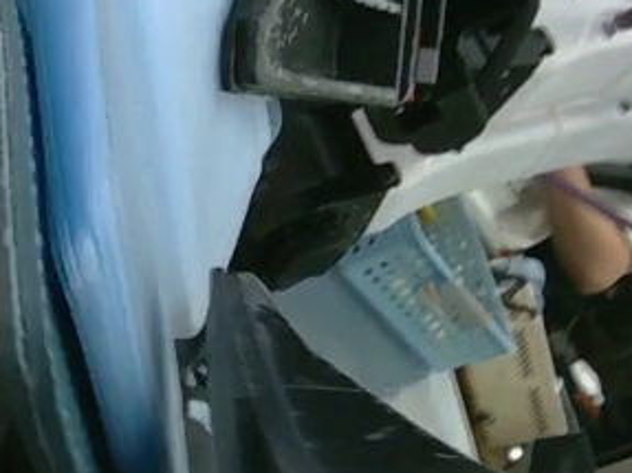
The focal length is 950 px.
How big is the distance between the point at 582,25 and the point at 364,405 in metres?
0.357

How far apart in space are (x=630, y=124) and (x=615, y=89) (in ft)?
0.178

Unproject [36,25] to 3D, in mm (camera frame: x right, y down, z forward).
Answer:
(-26, -20, 84)

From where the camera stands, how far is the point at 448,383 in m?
1.053

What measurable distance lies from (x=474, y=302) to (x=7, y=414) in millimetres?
849

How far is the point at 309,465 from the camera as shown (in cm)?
8.1

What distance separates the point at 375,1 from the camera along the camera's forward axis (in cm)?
23.3

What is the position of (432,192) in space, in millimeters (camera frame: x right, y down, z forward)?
(57, -23, 501)

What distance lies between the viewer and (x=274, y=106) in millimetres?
224

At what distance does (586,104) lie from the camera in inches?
19.38

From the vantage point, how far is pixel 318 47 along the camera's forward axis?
0.731ft

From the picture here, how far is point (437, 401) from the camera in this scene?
980 millimetres

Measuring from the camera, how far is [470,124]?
381 millimetres

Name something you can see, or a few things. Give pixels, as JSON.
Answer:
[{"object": "holder", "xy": [113, 130]}]
